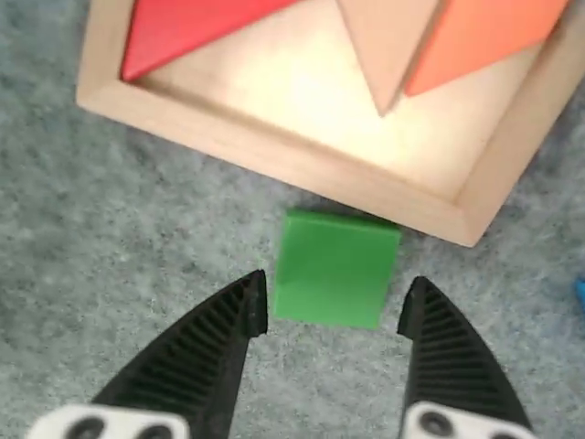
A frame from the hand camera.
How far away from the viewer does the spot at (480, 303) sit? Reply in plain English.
It's 14.5 centimeters away.
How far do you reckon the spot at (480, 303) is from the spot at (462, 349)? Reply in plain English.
~5.6 centimeters
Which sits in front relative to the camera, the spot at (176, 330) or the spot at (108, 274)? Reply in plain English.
Should be the spot at (176, 330).
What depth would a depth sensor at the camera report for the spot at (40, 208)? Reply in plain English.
13.3 centimeters, roughly.
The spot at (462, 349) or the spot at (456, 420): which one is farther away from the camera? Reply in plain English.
Farther: the spot at (462, 349)
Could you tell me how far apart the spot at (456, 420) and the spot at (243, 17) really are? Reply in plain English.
Just about 9.8 centimeters.
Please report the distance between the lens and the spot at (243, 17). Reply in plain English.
That's 10.1 centimeters.
